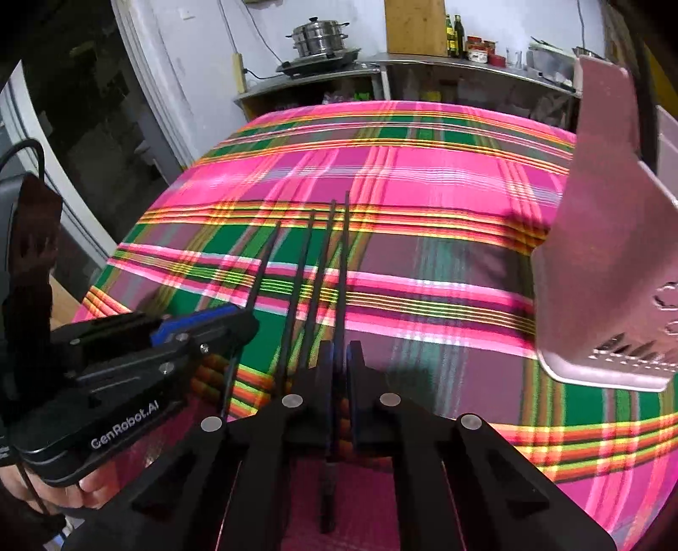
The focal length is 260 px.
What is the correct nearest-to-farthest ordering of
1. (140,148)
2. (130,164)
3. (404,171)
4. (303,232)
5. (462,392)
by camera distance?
(462,392) → (303,232) → (404,171) → (140,148) → (130,164)

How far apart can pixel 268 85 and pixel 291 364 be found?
1.359 meters

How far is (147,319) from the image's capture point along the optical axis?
127 mm

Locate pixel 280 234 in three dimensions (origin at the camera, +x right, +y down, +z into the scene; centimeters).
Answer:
(-4.6, -4.1, 20.3)

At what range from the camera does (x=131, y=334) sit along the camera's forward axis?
11.5 centimetres

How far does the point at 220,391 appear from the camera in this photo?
0.134 m

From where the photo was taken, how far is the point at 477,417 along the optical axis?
6.6cm

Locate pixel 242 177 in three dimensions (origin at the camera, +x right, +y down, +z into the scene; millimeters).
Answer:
(-115, -129, 282)

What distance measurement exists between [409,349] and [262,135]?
0.413 m

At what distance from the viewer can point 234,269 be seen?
0.190 meters

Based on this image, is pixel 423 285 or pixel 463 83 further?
pixel 463 83

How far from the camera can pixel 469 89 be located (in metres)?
0.917

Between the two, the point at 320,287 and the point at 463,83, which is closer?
the point at 320,287

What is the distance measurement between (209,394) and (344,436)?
0.279ft

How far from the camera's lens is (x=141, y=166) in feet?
6.941

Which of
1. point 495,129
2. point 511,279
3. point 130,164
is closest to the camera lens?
point 511,279

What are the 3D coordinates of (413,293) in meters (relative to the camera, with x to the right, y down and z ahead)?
(0.044, 0.005, 0.147)

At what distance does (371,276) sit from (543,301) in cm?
11.1

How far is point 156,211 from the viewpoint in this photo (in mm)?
300

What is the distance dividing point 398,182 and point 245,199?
0.151 meters

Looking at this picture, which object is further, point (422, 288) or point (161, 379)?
point (422, 288)

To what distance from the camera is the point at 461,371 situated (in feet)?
0.377

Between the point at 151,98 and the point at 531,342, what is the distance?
148.7 centimetres
